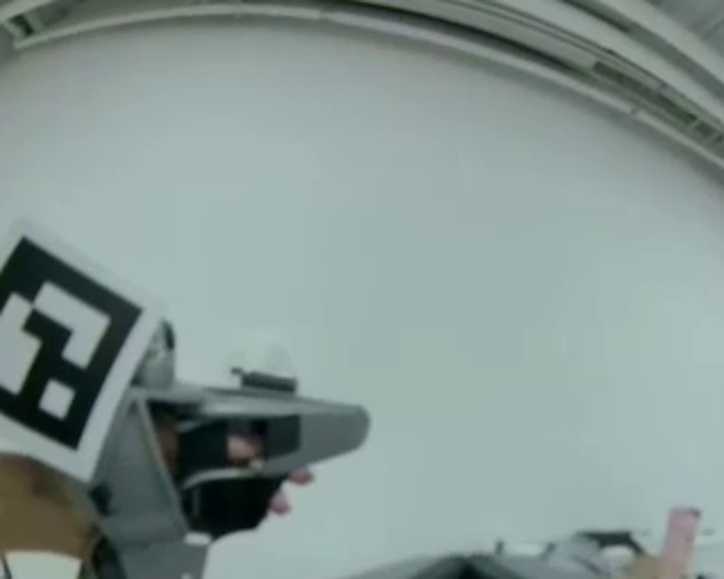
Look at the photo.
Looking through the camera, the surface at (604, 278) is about 1.08 m away.
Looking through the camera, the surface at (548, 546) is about 0.73 m away.
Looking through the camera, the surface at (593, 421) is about 0.92 m away.
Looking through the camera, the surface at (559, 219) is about 1.15 m away.
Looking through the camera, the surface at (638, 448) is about 0.87 m away.
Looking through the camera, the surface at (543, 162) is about 1.22 m away.
